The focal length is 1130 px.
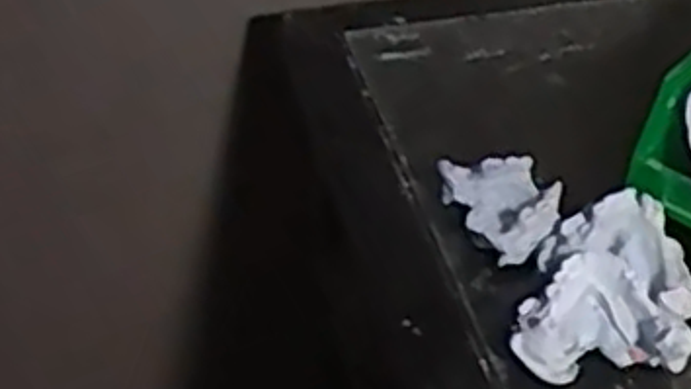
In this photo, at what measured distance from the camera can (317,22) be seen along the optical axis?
29.93 inches

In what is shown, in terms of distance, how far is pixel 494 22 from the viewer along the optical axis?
0.751 m

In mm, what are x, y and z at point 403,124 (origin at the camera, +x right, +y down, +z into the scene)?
(35, -43, 695)

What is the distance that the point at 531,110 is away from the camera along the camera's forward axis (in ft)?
2.266

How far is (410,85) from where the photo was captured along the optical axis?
71.8cm

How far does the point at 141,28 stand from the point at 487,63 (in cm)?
28.7

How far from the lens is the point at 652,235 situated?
57.3 centimetres

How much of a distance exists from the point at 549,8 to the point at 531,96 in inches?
4.14

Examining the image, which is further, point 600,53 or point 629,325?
point 600,53

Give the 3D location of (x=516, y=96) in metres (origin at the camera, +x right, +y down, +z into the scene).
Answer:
(0.106, -0.061, 0.700)

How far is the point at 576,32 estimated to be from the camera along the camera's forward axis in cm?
74.0

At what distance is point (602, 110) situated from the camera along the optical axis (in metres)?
0.718

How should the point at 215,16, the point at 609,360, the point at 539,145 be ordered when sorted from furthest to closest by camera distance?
the point at 215,16 → the point at 539,145 → the point at 609,360

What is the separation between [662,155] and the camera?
22.65 inches

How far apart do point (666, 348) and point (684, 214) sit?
92 millimetres

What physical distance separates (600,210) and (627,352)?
82 mm

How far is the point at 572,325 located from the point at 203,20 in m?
0.440

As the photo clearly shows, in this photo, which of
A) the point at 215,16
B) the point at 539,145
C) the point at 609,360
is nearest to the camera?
the point at 609,360

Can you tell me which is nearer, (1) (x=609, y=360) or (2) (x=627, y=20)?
(1) (x=609, y=360)

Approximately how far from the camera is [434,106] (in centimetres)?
70.7

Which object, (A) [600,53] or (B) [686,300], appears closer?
(B) [686,300]

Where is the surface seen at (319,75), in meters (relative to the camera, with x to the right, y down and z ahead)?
(-0.018, -0.080, 0.761)

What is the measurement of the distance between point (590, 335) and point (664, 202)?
0.272 ft
